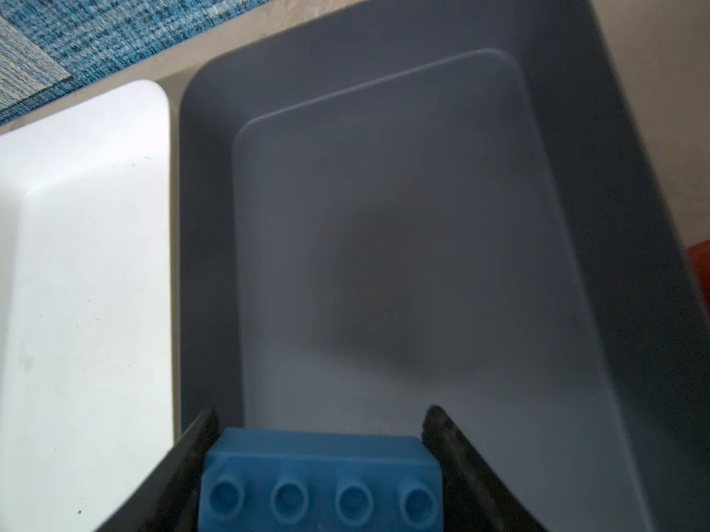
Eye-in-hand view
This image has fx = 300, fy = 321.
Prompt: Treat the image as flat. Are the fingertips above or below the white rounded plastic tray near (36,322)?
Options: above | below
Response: below

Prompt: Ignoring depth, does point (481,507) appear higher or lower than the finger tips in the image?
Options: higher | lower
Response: lower

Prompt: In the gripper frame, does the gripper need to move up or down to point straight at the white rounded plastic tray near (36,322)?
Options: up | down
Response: down

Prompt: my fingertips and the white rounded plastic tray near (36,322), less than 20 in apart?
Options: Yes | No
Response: Yes

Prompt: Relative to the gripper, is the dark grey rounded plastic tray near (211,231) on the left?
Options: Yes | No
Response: Yes

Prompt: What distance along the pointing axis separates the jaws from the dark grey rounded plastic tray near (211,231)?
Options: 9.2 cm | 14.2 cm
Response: 9.2 cm

